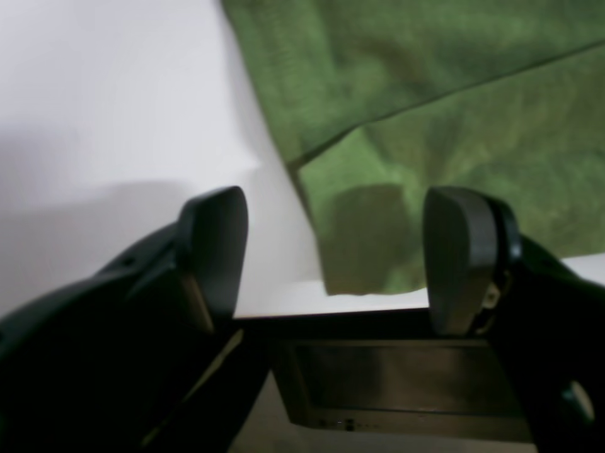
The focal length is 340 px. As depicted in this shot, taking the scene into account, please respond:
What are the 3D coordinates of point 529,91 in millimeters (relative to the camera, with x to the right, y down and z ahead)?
(73, -44, 102)

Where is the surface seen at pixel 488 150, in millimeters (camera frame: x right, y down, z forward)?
(66, -27, 114)

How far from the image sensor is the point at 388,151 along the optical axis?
12.5cm

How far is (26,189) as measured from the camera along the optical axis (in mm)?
202

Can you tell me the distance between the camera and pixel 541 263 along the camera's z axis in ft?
0.220

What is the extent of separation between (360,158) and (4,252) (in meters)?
0.236

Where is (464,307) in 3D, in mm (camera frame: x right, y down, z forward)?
(38, 19, 77)

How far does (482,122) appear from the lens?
0.110 m

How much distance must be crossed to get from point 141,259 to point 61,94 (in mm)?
132

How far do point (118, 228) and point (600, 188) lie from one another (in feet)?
0.704

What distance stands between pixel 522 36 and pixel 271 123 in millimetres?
90

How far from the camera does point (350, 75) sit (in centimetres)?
11.9

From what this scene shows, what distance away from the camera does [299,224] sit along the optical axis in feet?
0.499

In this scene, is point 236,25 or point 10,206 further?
point 10,206

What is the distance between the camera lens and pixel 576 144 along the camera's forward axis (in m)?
0.105

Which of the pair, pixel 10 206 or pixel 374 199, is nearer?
pixel 374 199

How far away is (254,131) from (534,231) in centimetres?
11.4

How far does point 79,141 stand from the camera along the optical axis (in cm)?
17.5

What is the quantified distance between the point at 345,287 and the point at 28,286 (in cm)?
21.5

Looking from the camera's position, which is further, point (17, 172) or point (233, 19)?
point (17, 172)

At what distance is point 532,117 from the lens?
0.105 m
